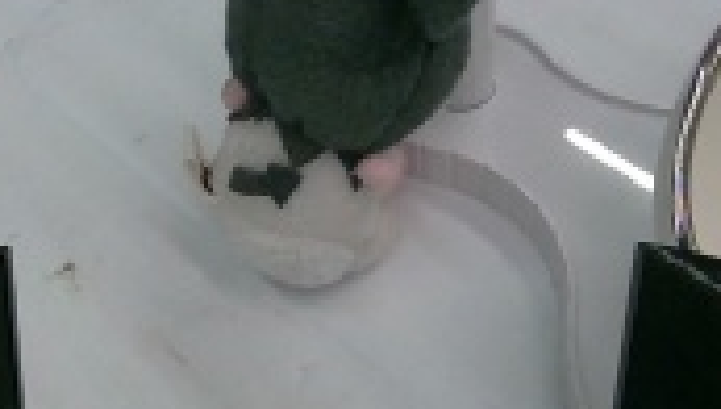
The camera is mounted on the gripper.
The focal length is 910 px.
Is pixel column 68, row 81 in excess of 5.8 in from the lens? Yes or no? Yes
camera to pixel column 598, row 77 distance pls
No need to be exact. Pixel column 598, row 77 has a depth from the camera of 29 cm.
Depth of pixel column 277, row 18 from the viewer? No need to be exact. Pixel column 277, row 18 has a depth from the camera of 21 cm.
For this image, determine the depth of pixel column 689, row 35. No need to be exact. From the lens, pixel column 689, row 35 is about 31 cm away.
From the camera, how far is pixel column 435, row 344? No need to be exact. The depth of pixel column 435, row 344 is 25 cm.
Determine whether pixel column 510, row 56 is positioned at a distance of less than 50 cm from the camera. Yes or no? Yes
